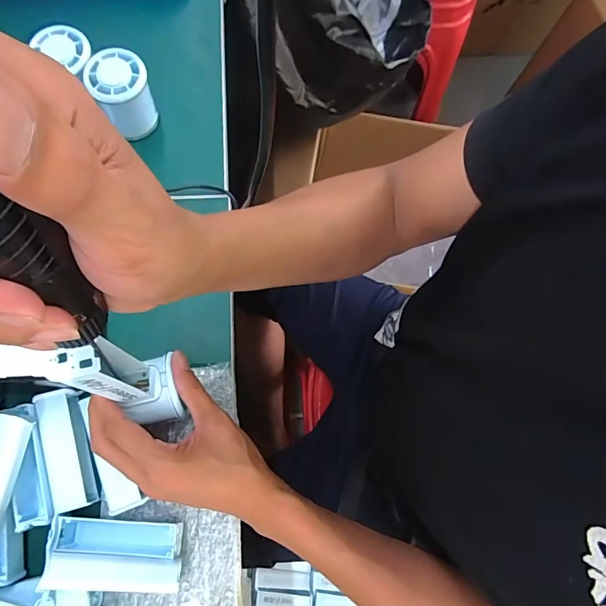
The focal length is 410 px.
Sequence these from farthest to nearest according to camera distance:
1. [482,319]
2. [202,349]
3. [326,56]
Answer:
[326,56] > [202,349] > [482,319]

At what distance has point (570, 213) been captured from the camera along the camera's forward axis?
0.761 feet

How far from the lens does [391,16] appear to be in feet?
2.544

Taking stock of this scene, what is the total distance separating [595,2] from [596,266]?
3.647 ft

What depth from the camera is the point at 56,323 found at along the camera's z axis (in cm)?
13.9

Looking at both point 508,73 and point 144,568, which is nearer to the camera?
point 144,568

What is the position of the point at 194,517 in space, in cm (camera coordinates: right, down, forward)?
(-9.6, 19.1, 33.6)

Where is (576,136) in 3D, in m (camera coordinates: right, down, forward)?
(0.139, -0.083, 0.236)

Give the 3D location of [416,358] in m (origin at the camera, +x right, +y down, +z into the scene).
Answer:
(0.102, 0.054, 0.381)

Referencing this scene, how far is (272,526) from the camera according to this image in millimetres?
313

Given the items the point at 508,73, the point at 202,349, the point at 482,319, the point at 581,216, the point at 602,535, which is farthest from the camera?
the point at 508,73

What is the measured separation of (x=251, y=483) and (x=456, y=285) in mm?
225

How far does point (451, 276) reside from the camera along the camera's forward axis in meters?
0.356

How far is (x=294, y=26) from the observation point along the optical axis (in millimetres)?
675

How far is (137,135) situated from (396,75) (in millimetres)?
527

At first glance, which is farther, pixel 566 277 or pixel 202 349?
pixel 202 349

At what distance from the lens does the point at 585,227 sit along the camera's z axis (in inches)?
8.79

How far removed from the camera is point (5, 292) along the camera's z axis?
11.9cm

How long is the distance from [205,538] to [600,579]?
273 millimetres

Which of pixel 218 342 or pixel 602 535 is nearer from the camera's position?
pixel 602 535

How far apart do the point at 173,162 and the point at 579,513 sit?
19.01 inches

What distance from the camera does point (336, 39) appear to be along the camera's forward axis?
27.28 inches
